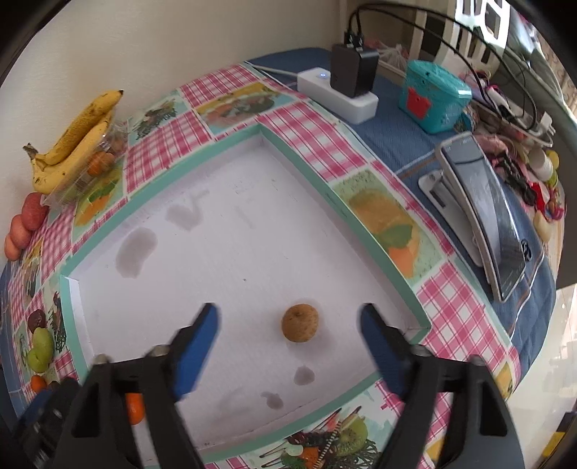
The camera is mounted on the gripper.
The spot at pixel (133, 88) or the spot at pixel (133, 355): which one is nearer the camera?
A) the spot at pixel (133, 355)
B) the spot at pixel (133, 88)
A
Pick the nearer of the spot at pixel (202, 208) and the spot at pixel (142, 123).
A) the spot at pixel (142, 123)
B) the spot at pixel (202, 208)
B
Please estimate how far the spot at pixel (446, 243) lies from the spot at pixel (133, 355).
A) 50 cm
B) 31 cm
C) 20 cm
B
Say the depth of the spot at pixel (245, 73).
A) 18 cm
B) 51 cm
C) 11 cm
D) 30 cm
D
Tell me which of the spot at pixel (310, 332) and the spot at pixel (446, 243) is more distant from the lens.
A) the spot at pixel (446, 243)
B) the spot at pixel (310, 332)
A
